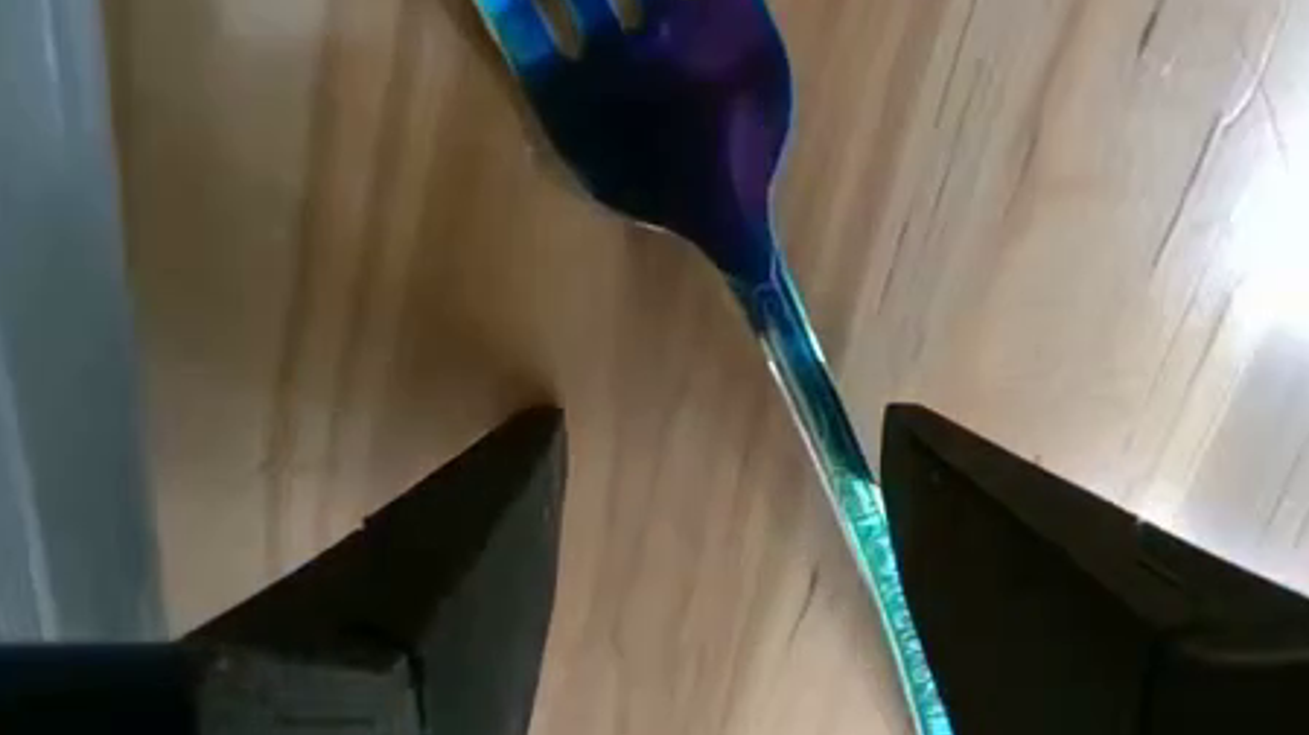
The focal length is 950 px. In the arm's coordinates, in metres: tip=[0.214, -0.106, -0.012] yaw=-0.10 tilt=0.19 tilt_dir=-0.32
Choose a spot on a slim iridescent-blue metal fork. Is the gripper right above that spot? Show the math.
Slim iridescent-blue metal fork: pixel (654, 77)
Spot straight below the gripper: (734, 447)
Error right in the image ≈ -0.010 m
Error up in the image ≈ 0.043 m
Image right, in the arm's axes = (cos(yaw), sin(yaw)) = (cos(-0.10), sin(-0.10)) = (0.995, -0.100)
Image up, in the arm's axes = (-sin(yaw), cos(yaw)) = (0.100, 0.995)
Move = error right · image right + error up · image up = -0.010 · (0.995, -0.100) + 0.043 · (0.100, 0.995) = (-0.006, 0.044) m
New position = tip + move = (0.214, -0.106) + (-0.006, 0.044) = (0.208, -0.062) m
Length of the move = √((-0.006)² + 0.044²) = 0.044 m
Lined up (within 0.02 m)? 0.044 ≥ 0.02, so no
